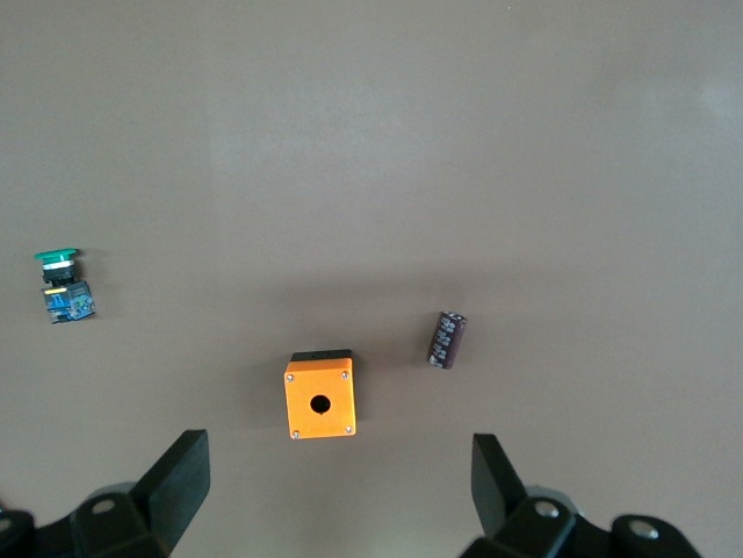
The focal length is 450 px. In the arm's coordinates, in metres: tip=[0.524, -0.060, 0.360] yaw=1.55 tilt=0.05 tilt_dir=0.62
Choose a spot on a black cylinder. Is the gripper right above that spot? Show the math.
Black cylinder: at (448, 338)
Where the gripper would land: (353, 284)
Gap right in the picture ≈ 0.107 m
Gap up in the picture ≈ -0.062 m
Picture right, in the arm's axes = (cos(yaw), sin(yaw)) = (cos(1.55), sin(1.55)) = (0.021, 1.000)
Picture up, in the arm's axes = (-sin(yaw), cos(yaw)) = (-1.000, 0.021)
Move = gap right * picture right + gap up * picture up = 0.107 * (0.021, 1.000) + (-0.062) * (-1.000, 0.021) = (0.064, 0.106) m
New position = tip + move = (0.524, -0.060) + (0.064, 0.106) = (0.588, 0.046) m
Distance to move = sqrt(0.064^2 + 0.106^2) = 0.124 m
Lined up (within 0.02 m)? 0.124 >= 0.02, so no
